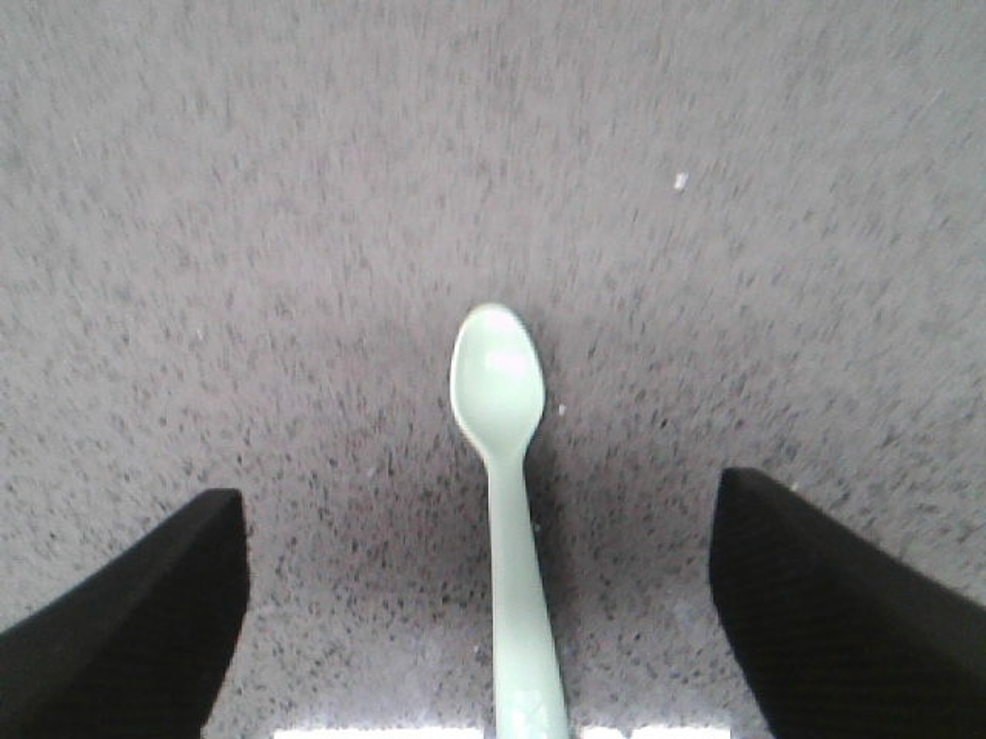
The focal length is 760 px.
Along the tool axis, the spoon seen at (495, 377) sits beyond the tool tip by 15 cm.
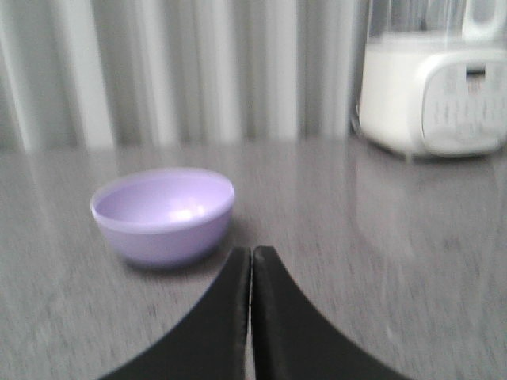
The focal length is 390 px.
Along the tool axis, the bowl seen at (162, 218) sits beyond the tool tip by 28 cm.
